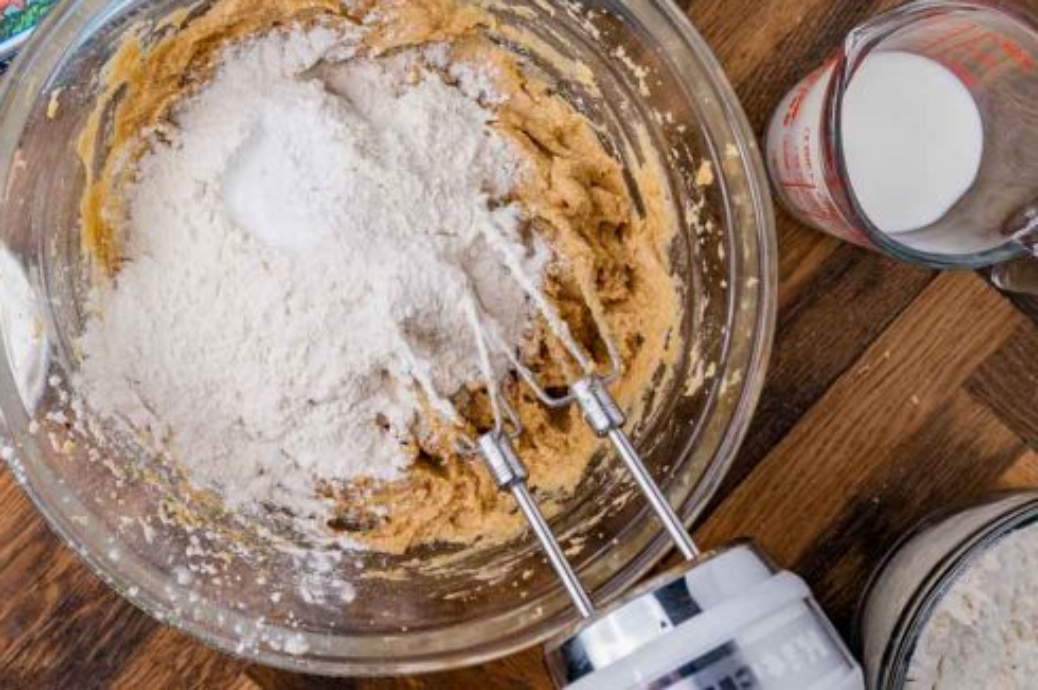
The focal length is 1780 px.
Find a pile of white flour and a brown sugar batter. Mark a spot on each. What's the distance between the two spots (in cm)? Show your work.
Pile of white flour: at (308, 265), depth ≈ 59.1 cm
Brown sugar batter: at (545, 193), depth ≈ 61.6 cm
Difference across the image ≈ 8.5 cm
Depth difference = 61.6 − 59.1 = 2.5 cm
Total distance = √(difference across the image² + depth difference²) = √(8.5² + 2.5²) = 8.9 cm
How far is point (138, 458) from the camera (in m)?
0.616
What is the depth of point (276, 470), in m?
0.613
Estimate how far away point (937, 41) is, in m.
0.630
